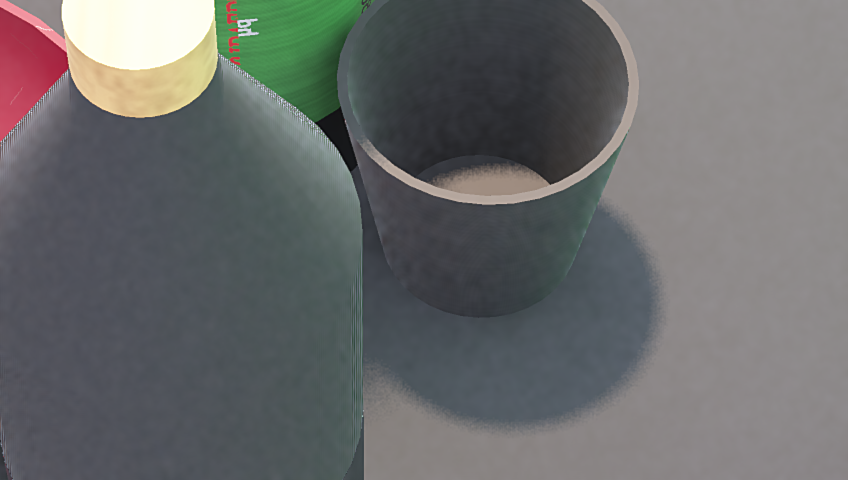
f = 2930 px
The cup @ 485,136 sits 37 inches from the camera.
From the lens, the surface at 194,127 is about 23 inches away.
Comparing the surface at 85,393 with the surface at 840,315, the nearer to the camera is the surface at 85,393.
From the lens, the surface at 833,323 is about 36 inches away.
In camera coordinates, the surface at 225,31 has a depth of 33 inches.
